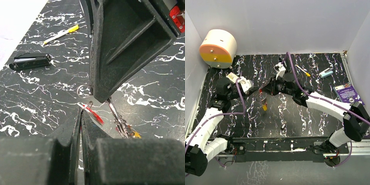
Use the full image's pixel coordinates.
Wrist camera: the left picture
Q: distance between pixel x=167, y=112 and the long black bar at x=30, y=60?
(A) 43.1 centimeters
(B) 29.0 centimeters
A
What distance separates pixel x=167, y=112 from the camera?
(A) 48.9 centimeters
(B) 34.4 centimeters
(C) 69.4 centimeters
B
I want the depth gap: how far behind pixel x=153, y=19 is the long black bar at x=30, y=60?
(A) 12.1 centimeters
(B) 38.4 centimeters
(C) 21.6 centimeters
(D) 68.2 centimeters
B
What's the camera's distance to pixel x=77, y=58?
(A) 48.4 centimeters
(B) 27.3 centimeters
A
